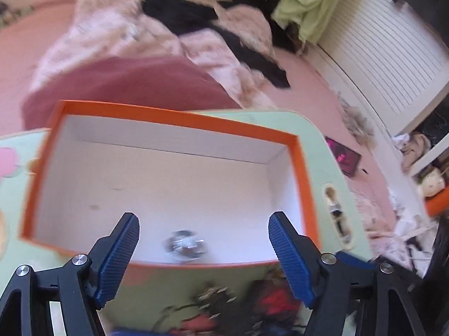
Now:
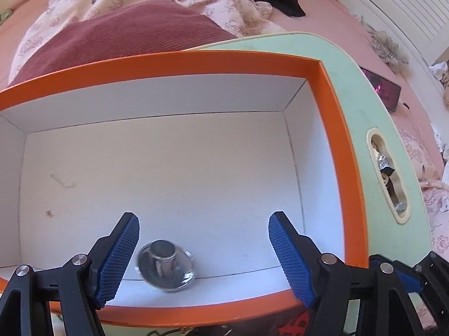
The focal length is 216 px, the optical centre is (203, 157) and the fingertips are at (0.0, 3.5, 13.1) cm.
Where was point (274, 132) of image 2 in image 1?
[260, 177]
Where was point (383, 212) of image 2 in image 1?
[332, 240]
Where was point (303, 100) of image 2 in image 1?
[282, 159]
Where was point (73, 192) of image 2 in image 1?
[116, 195]
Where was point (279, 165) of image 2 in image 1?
[261, 200]
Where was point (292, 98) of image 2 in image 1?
[275, 157]
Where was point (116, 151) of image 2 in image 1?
[155, 174]
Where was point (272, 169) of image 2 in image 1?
[258, 201]
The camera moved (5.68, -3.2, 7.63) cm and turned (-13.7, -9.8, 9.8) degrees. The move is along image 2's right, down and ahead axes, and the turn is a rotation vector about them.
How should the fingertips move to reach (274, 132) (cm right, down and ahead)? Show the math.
Match in image 1: (260, 177)
Lens distortion: small
Without the rotation = (260, 177) rotated by (13.7, 9.8, -9.8) degrees = (301, 111)
Disparity in x = 301 − 274 = 27 px
Pixels from centre = 301 − 203 = 98 px
Depth = (focal length × move right − pixels from centre × move ahead) ÷ disparity = (216 × 5.68 − 98 × 7.63) ÷ 27 = (1226.88 − 747.74) ÷ 27 = 479.14 ÷ 27 = 17.7 cm
Right of the camera ≈ 6.0 cm
Down from the camera ≈ -2.2 cm
From the fingertips = (right, down, depth) − fingertips = (6.0, -2.2, 17.7) − (0.0, 3.5, 13.1) = (6.0, -5.7, 4.6) cm
Between the fingers? no
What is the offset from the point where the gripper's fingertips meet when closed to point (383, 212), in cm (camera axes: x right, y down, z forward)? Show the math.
Match in image 1: (332, 240)
Lens distortion: noticeable, but triangulation still works here
Without the rotation = (332, 240) rotated by (13.7, 9.8, -9.8) degrees = (389, 164)
Disparity in y = 164 − 212 = -48 px
Pixels from centre = 164 − 157 = 7 px
Depth = (focal length × move down − pixels from centre × move ahead) ÷ disparity = (216 × (-3.2) − 7 × 7.63) ÷ (-48) = (-691.2 − 53.41) ÷ (-48) = -744.61 ÷ (-48) = 15.5 cm
Right of the camera ≈ 18.1 cm
Down from the camera ≈ 5.5 cm
From the fingertips = (right, down, depth) − fingertips = (18.1, 5.5, 15.5) − (0.0, 3.5, 13.1) = (18.1, 2.0, 2.4) cm
Between the fingers? no
